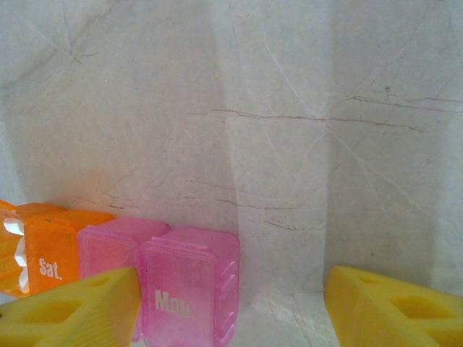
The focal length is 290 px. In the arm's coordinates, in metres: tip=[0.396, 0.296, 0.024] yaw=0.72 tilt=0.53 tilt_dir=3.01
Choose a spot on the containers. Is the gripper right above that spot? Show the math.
Containers: pixel (181, 290)
Spot straight below the gripper: (232, 281)
Offset right in the picture ~ -0.013 m
Offset up in the picture ~ 0.000 m
Picture right, in the arm's axes = (cos(yaw), sin(yaw)) = (cos(0.72), sin(0.72)) = (0.752, 0.659)
Picture up, in the arm's axes = (-sin(yaw), cos(yaw)) = (-0.659, 0.752)
Move = offset right * picture right + offset up * picture up = -0.013 * (0.752, 0.659) + 0.000 * (-0.659, 0.752) = (-0.010, -0.009) m
Target = tip + move = (0.396, 0.296) + (-0.010, -0.009) = (0.386, 0.287) m
Length of the move = sqrt((-0.010)**2 + (-0.009)**2) = 0.013 m
Lined up (within 0.02 m)? 0.013 < 0.02, so yes
